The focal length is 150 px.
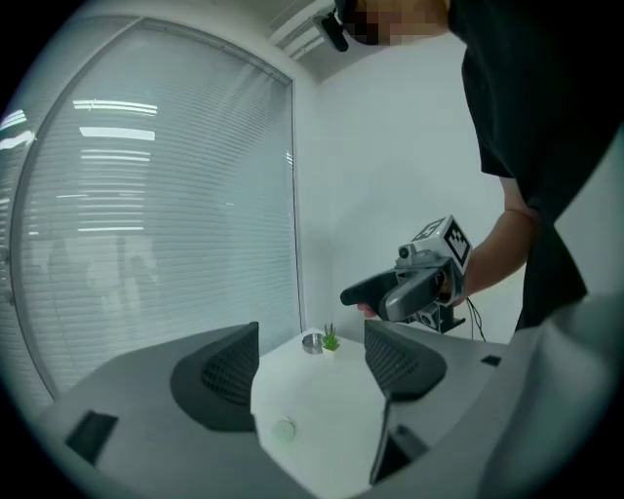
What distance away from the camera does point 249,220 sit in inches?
21.01

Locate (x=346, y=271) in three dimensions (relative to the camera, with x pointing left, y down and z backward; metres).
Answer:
(-0.196, 0.127, -0.835)

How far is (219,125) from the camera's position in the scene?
1.377 feet

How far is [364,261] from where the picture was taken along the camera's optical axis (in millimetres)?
774

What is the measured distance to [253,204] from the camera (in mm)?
550

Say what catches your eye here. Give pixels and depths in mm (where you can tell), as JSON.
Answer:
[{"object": "tape measure", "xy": [284, 430]}, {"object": "metal cup", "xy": [312, 342], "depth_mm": 533}]

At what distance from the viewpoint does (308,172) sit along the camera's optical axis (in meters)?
0.777

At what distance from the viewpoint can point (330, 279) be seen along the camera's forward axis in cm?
89.8

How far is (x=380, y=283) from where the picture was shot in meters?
0.211

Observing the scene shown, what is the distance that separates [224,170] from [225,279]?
0.395 m

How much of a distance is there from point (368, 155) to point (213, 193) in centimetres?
81.1

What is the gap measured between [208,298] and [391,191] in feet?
2.994

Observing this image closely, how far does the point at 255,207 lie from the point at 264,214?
0.161 ft

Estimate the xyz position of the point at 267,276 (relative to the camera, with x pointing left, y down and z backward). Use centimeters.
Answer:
(18.6, 11.0, -58.6)

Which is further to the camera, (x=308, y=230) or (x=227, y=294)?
(x=308, y=230)

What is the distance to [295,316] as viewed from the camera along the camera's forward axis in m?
0.681

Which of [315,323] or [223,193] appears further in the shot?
[315,323]

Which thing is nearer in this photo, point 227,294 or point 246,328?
point 246,328
